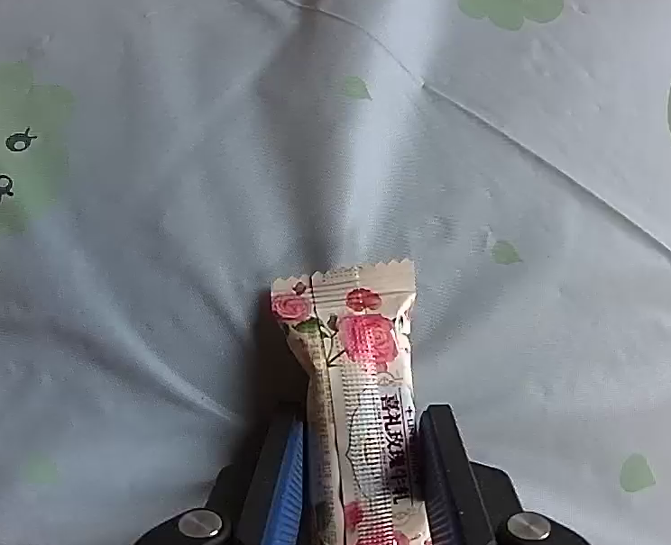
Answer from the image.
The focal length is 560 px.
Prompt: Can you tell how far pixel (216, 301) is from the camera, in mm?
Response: 126

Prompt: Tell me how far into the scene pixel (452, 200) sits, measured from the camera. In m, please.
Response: 0.146

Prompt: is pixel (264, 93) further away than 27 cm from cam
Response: nope

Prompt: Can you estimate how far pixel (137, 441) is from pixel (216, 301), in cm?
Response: 3.7

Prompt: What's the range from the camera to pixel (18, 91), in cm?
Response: 13.1

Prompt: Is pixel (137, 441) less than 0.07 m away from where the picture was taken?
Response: nope

